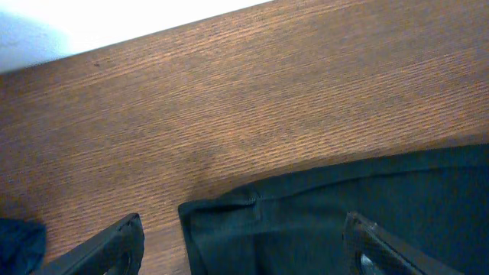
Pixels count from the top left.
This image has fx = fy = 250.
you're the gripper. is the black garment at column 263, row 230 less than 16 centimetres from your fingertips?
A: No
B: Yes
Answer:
B
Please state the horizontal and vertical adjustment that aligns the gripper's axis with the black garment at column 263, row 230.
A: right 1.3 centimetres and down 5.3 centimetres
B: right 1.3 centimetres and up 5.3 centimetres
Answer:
A
